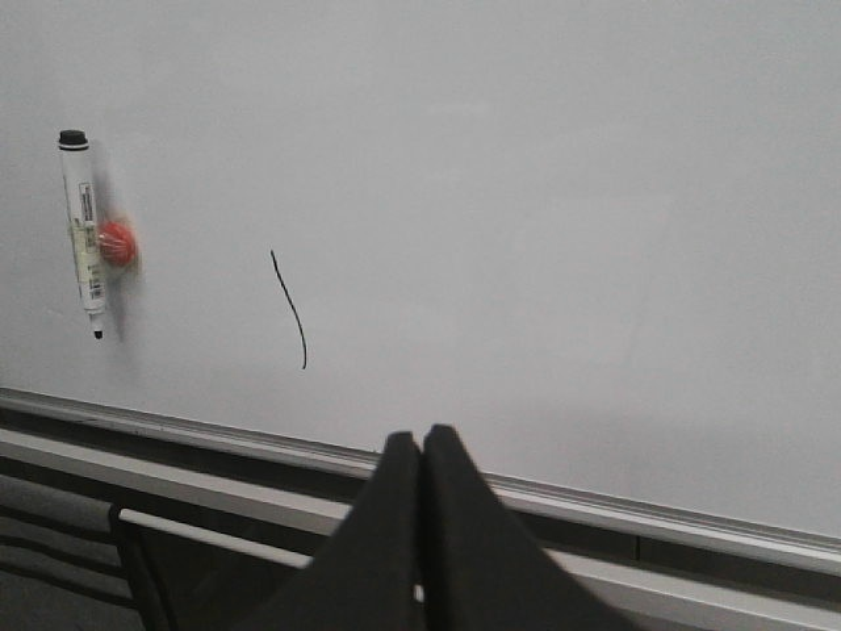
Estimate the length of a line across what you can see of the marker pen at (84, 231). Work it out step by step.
True size ≈ 13.7 cm
Endpoints: (71, 130), (98, 338)
Size in pixels = √((98 − 71)² + (338 − 130)²) = 210 px
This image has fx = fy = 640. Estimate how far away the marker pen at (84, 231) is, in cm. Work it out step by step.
Depth = focal length × true size / size in pixels = 640 × 13.7 / 210 = 41.8 cm
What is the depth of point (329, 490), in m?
0.443
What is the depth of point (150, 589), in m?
0.600
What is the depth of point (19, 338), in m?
0.503
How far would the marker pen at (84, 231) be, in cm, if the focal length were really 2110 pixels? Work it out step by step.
Depth = focal length × true size / size in pixels = 2110 × 13.7 / 210 = 137.7 cm
